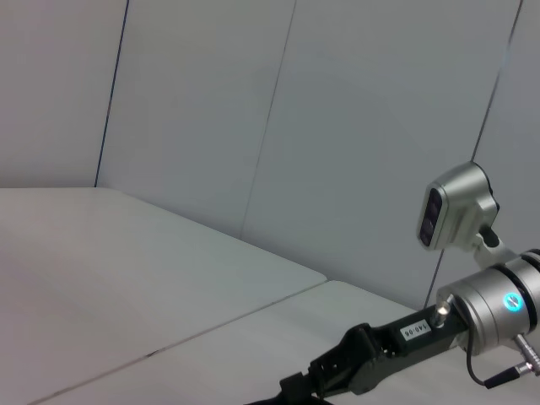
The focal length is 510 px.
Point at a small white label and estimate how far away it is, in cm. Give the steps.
Position in the image: (415, 328)
Edge pixels: (402, 335), (428, 324)
Apparent span = √((428 - 402)² + (335 - 324)²) = 28 px
Physical span ≈ 2.3 cm
Distance from the camera = focal length · physical span / apparent span = 510 · 2.3 / 28 = 41.9 cm
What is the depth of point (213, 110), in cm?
102.7
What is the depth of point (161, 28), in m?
1.065
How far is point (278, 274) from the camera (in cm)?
86.2
